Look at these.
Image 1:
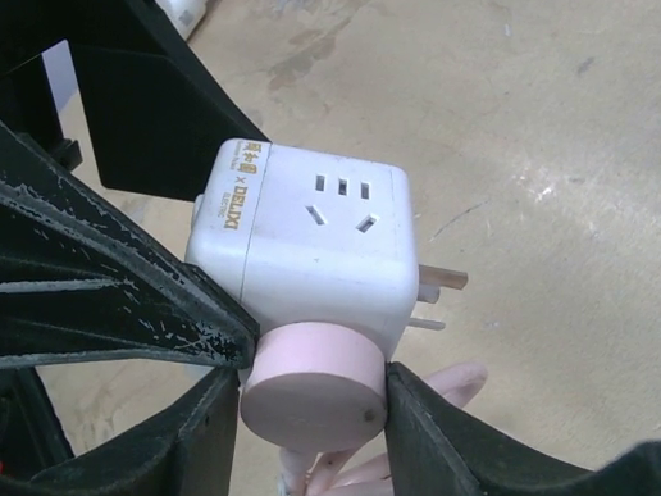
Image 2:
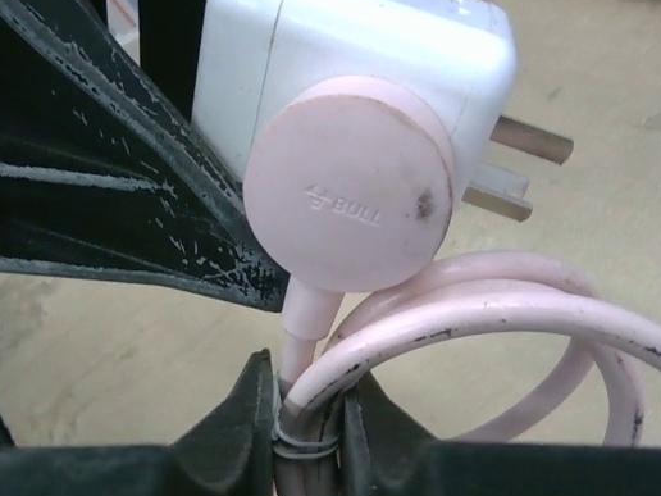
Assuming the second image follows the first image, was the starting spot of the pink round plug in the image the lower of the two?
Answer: yes
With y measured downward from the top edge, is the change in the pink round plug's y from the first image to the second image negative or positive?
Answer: negative
